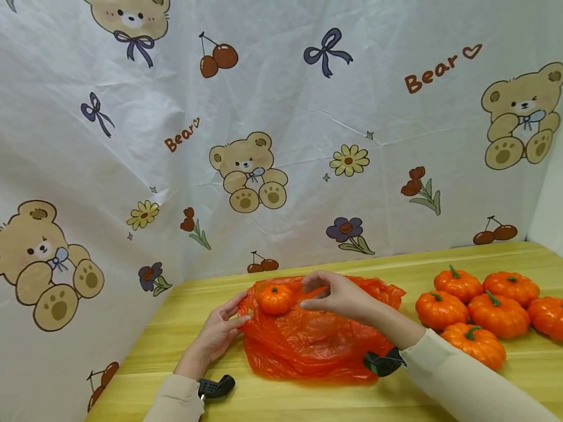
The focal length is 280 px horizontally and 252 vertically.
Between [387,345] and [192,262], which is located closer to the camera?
[387,345]

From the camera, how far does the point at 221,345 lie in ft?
1.787

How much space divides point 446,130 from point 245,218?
53.0 centimetres

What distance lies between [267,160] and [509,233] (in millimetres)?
643

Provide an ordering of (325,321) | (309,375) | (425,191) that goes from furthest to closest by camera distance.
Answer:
(425,191) → (325,321) → (309,375)

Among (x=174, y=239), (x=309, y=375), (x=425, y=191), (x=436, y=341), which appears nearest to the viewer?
(x=436, y=341)

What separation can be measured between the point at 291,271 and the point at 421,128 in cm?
50.7

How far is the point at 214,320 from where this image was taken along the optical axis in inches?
22.23

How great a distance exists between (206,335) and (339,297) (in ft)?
0.879

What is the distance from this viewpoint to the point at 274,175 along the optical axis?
71.0 centimetres

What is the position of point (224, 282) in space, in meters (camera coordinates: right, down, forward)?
(-0.176, 0.244, 0.838)

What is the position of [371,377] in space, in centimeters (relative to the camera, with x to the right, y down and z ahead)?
(14.6, 29.9, 45.1)

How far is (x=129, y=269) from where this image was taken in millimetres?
641

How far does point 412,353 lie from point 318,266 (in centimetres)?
39.7

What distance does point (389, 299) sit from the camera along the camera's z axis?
546 millimetres

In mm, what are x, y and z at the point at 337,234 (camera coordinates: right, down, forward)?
(152, 71, 750)

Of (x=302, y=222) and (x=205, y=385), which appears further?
(x=302, y=222)

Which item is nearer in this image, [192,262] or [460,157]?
[460,157]

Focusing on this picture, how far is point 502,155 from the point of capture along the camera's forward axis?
0.639m

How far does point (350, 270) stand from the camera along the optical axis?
2.361ft

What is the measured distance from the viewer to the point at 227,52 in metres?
0.578

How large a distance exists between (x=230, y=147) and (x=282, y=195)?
0.189m

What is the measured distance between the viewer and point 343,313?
0.435m
